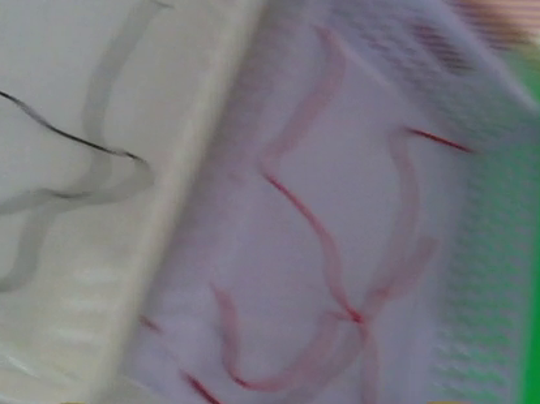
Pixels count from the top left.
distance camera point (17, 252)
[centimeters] ~25.8 cm.
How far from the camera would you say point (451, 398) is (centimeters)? ~38.2 cm.
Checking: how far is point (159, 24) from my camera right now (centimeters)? ~33.4 cm.
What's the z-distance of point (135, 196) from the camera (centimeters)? ~30.1 cm.
